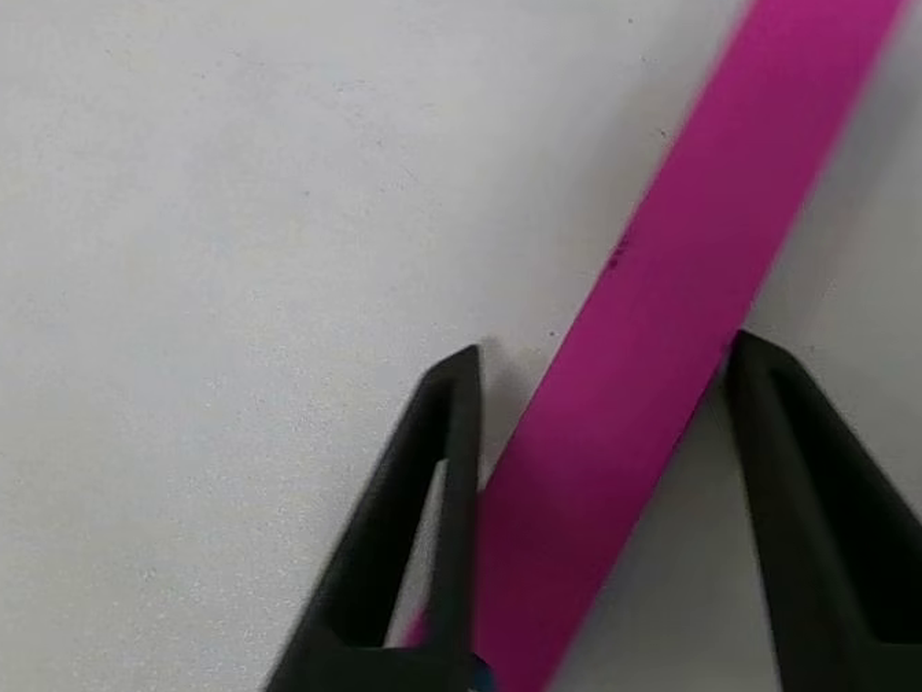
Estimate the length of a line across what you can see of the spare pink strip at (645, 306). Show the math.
Actual span ≈ 1.9 cm
Edge pixels: (596, 280), (726, 350)
Apparent span = sqrt((726 - 596)^2 + (350 - 280)^2) = 148 px
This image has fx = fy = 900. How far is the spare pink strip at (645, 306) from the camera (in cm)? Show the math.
Distance from the camera = focal length * actual span / apparent span = 900 * 1.9 / 148 = 11.6 cm
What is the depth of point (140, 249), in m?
0.137
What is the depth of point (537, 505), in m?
0.115
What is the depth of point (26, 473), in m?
0.135
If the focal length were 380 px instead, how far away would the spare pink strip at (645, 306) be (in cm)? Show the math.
Distance from the camera = focal length * actual span / apparent span = 380 * 1.9 / 148 = 4.9 cm
